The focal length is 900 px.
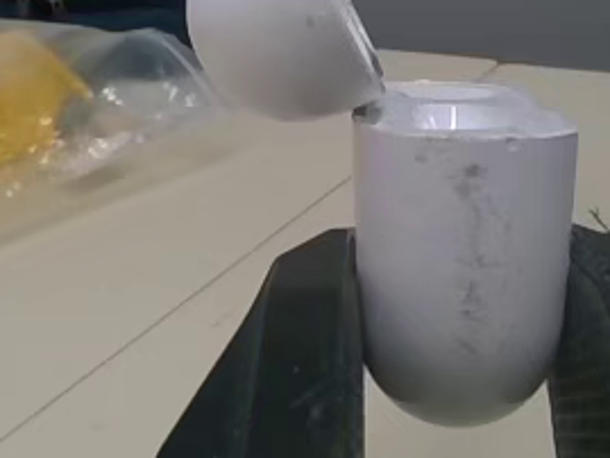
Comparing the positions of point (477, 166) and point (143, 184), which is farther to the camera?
point (143, 184)

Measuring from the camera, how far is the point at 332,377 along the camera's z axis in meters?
0.069

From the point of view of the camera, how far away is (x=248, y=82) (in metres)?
0.083

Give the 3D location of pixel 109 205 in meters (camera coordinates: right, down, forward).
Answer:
(-0.103, -0.013, 0.486)

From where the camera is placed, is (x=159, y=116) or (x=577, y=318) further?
(x=159, y=116)

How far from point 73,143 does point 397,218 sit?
1.450ft

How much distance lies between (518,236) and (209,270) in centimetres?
34.0

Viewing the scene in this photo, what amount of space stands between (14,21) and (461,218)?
1.799 ft

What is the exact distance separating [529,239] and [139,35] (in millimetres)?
474

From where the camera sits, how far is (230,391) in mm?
71

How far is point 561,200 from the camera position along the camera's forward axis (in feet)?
0.256

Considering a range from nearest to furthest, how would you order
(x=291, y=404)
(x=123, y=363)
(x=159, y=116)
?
(x=291, y=404), (x=123, y=363), (x=159, y=116)

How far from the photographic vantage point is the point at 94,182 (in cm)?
51.7

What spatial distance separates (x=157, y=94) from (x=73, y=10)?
0.171 metres

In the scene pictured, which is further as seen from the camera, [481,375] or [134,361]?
[134,361]

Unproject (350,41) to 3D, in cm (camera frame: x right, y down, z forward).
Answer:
(0.4, -1.7, 7.9)

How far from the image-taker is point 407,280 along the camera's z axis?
0.079m

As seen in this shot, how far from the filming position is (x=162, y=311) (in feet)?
1.252

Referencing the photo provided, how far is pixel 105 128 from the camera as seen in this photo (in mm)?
503

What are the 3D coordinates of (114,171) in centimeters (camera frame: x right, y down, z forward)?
(-11.0, -3.4, 52.9)

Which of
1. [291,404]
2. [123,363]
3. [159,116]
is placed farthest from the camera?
[159,116]

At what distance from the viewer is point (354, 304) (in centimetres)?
8.0
